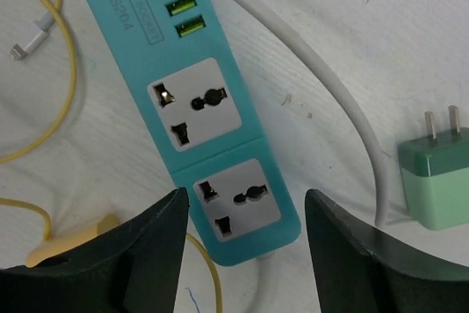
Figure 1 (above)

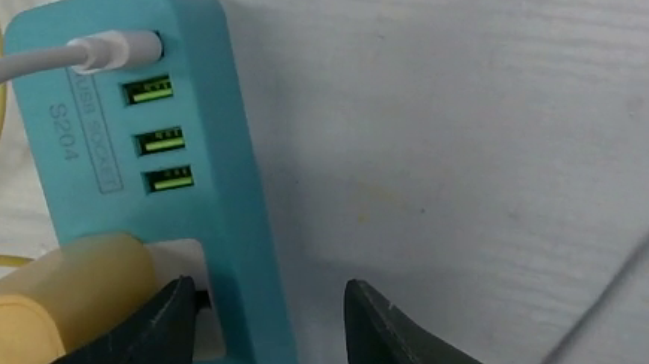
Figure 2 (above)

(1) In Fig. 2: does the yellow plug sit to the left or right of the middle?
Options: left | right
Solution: left
